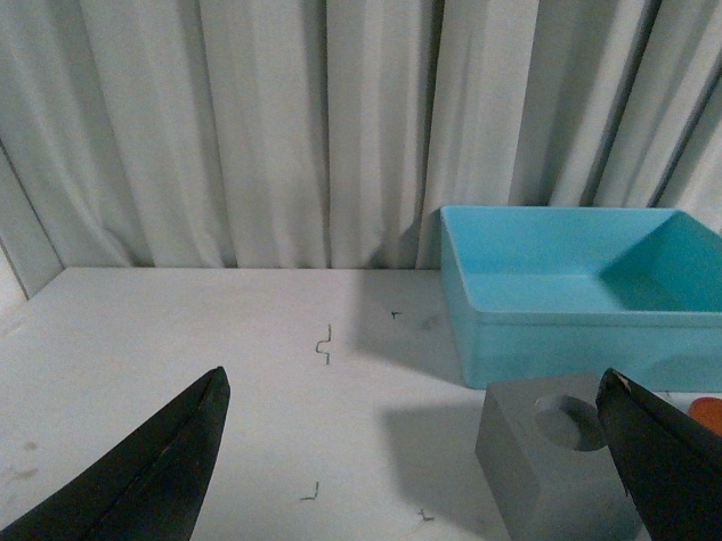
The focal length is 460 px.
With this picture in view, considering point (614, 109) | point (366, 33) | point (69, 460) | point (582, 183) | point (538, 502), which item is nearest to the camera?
point (538, 502)

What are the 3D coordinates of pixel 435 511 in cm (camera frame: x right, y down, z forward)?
(5.7, 18.6, 34.5)

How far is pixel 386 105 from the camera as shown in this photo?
1.720ft

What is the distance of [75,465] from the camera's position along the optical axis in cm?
38.1

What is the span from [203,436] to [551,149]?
1.922 feet

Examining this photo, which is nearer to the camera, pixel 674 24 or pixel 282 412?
pixel 282 412

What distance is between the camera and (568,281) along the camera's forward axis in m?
0.626

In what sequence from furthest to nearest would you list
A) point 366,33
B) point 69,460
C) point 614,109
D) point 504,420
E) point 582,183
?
1. point 582,183
2. point 614,109
3. point 366,33
4. point 69,460
5. point 504,420

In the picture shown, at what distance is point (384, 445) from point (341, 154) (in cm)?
33.4

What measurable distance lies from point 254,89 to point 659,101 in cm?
46.0

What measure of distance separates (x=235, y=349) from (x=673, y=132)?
22.58 inches

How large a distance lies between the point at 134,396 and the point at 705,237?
668 mm

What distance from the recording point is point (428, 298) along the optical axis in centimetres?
59.2

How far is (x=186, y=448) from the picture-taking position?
0.261 ft

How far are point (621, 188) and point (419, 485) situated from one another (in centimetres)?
45.8

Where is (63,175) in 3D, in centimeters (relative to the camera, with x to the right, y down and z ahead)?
(-37.1, -11.8, 56.4)

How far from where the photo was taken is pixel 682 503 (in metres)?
0.076

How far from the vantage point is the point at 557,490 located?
10.80 inches

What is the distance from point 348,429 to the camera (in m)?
0.415

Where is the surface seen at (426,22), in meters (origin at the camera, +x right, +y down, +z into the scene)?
(0.069, -0.263, 0.482)

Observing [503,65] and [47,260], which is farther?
[47,260]

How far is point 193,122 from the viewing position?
53.8cm

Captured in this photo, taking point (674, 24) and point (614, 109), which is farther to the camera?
point (614, 109)
